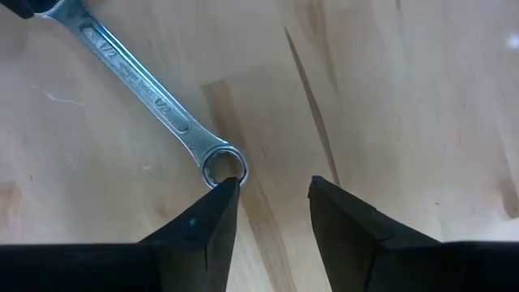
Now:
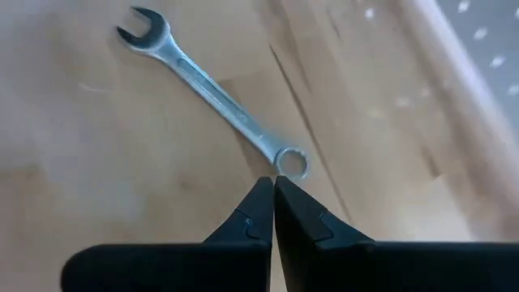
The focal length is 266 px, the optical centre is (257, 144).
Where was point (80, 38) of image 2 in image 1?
[38, 32]
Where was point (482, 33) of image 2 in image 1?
out of view
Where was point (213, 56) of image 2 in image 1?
[201, 46]
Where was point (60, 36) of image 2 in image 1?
[15, 31]
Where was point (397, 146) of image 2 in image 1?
[460, 171]
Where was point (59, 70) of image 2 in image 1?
[19, 76]
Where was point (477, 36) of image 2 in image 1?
out of view
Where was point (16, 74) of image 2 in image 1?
out of view
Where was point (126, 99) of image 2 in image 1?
[93, 109]
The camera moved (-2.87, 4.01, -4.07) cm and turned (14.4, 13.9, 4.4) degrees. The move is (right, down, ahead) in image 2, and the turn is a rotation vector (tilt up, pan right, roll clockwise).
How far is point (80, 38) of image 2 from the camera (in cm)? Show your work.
In image 1: (38, 32)
Lens distortion: small
Corrected for the turn = (38, 32) rotated by (-14.4, -13.9, -4.4) degrees = (-83, 108)
Parallax in x = -83 - 80 = -163 px
Pixels from centre = -83 - 257 = -340 px
Depth = (focal length × move right - pixels from centre × move ahead) / parallax = (266 × (-2.87) - (-340) × (-4.07)) / (-163) = (-763.42 - 1383.8) / (-163) = -2147.22 / (-163) = 13.2 cm
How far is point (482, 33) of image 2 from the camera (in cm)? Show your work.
In image 1: out of view, so can't triangulate
Estimated depth ≈ 20.4 cm
